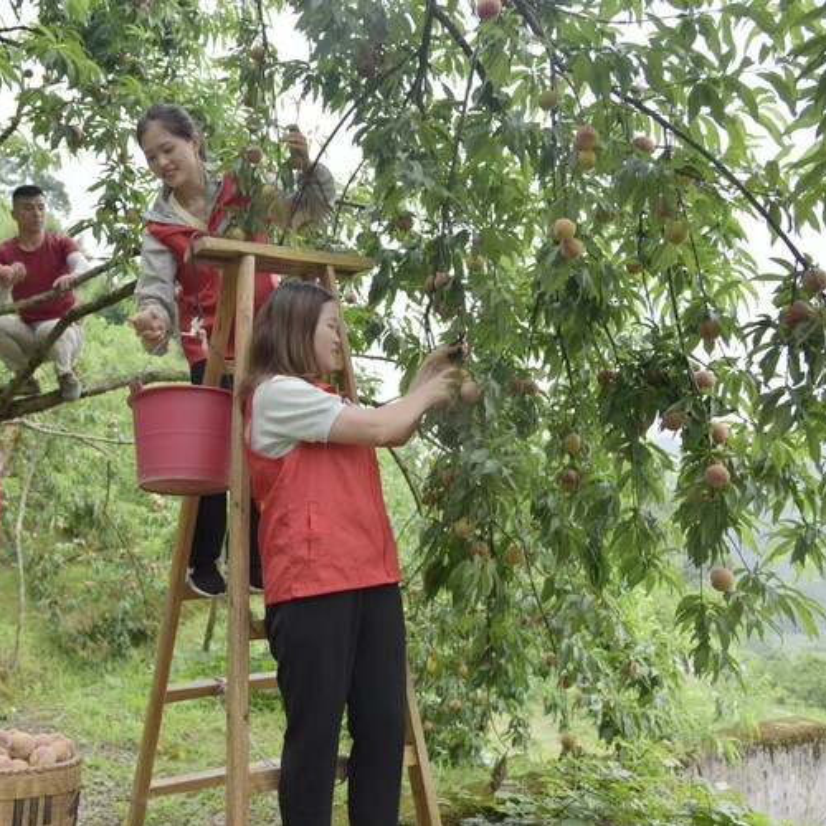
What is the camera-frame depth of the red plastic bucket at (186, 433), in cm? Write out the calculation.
Edge pixels: (180, 383), (180, 495)
Actual size across the line of sight ≈ 23.2 cm
Size in pixels = 495 - 383 = 112 px
Focal length ≈ 1070 px
Distance = focal length × actual size / size in pixels = 1070 × 23.2 / 112 = 221.6 cm
